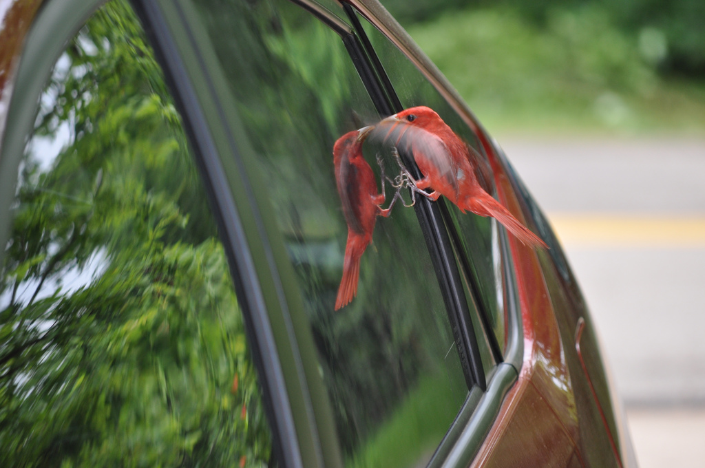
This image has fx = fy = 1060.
Query: Let me know the depth of the black weatherstrip at (421, 209).
Result: ~89.9 cm
Query: Let me know the depth of the spot at pixel (359, 247).
Result: ~78.1 cm
Query: Let me know the depth of the spot at pixel (19, 118).
Result: ~58.8 cm
Query: Let me know the depth of the spot at pixel (89, 232).
Result: ~66.6 cm
